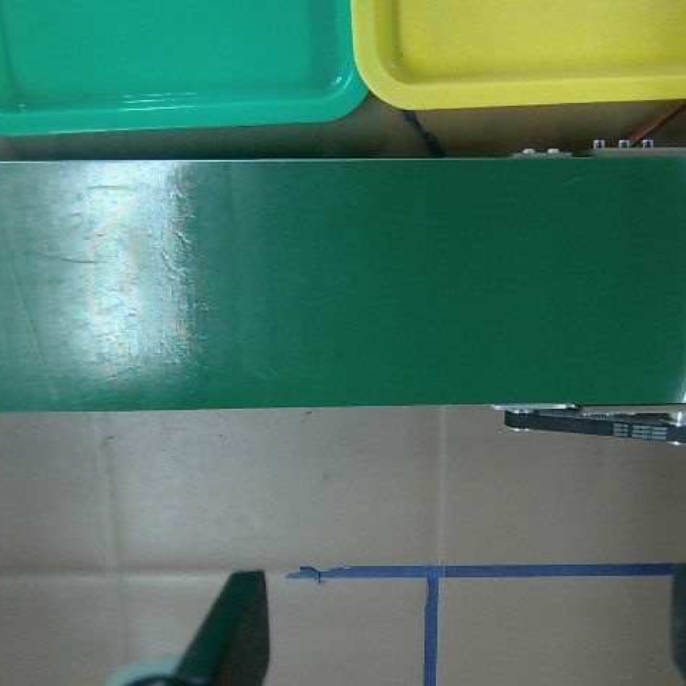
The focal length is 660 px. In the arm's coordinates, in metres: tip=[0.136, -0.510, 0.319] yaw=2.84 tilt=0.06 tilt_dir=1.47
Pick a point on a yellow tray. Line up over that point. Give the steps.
Yellow tray: pixel (429, 53)
Where the gripper would land: (433, 377)
Offset right in the image ≈ 0.002 m
Offset up in the image ≈ 0.203 m
Image right, in the arm's axes = (cos(yaw), sin(yaw)) = (cos(2.84), sin(2.84)) = (-0.955, 0.297)
Image up, in the arm's axes = (-sin(yaw), cos(yaw)) = (-0.297, -0.955)
Move = offset right · image right + offset up · image up = 0.002 · (-0.955, 0.297) + 0.203 · (-0.297, -0.955) = (-0.062, -0.193) m
Target = tip + move = (0.136, -0.510) + (-0.062, -0.193) = (0.074, -0.703) m
Distance to move = √((-0.062)² + (-0.193)²) = 0.203 m
Already lined up (within 0.02 m)? 0.203 ≥ 0.02, so no
